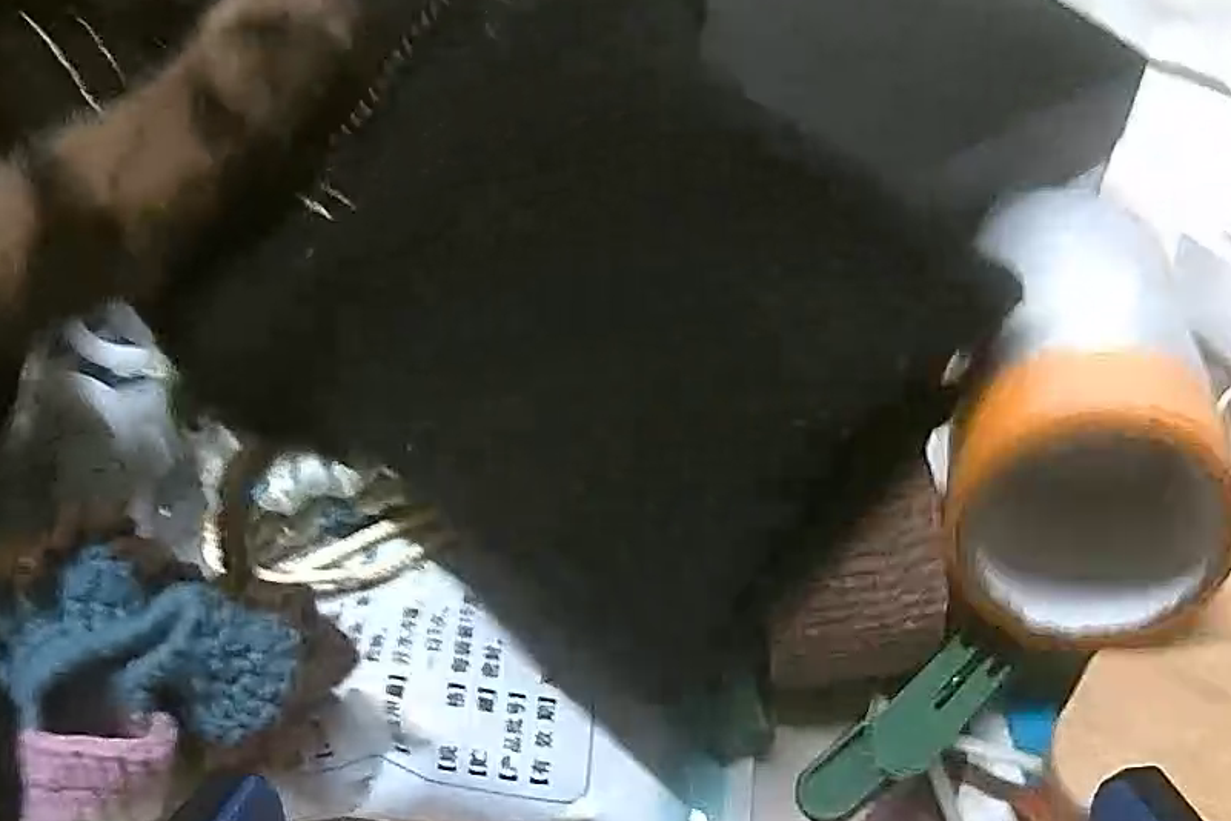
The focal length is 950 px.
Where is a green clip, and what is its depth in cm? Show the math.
Pixel: (907, 712)
Endpoints: (813, 820), (992, 655)
Apparent span = sqrt((992 - 813)**2 + (820 - 655)**2) = 243 px
Actual span ~ 3.8 cm
Depth = focal length * actual span / apparent span = 950 * 3.8 / 243 = 14.9 cm
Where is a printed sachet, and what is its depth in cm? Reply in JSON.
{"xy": [498, 721], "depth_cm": 14.8}
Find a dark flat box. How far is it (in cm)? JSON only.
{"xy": [898, 29], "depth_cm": 17.9}
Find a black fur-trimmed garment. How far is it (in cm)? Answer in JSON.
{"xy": [408, 212], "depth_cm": 14.0}
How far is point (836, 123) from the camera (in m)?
0.163
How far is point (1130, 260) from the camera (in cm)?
13.2
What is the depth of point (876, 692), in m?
0.152
